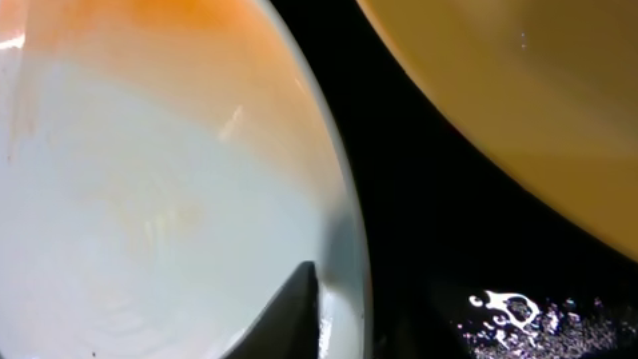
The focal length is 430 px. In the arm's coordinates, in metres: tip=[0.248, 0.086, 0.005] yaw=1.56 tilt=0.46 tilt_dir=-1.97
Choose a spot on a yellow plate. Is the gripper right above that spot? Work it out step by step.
Yellow plate: pixel (574, 15)
Going straight down, the gripper lands at: (355, 286)
Error right in the picture ≈ 0.037 m
Error up in the picture ≈ 0.060 m
Picture right, in the arm's axes = (cos(yaw), sin(yaw)) = (cos(1.56), sin(1.56)) = (0.011, 1.000)
Picture up, in the arm's axes = (-sin(yaw), cos(yaw)) = (-1.000, 0.011)
Move = error right × picture right + error up × picture up = 0.037 × (0.011, 1.000) + 0.060 × (-1.000, 0.011) = (-0.060, 0.038) m
New position = tip + move = (0.248, 0.086) + (-0.060, 0.038) = (0.188, 0.124) m
Length of the move = √((-0.060)² + 0.038²) = 0.071 m
Lined up (within 0.02 m)? 0.071 ≥ 0.02, so no
